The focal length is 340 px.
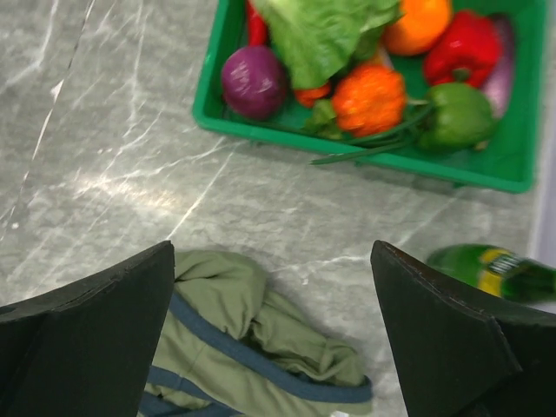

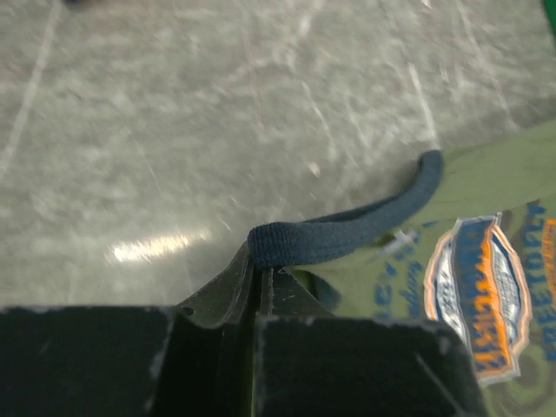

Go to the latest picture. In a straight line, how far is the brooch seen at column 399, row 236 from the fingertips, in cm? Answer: About 21.0 centimetres.
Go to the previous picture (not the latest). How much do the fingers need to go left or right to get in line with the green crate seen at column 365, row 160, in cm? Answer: Right 8.7 centimetres.
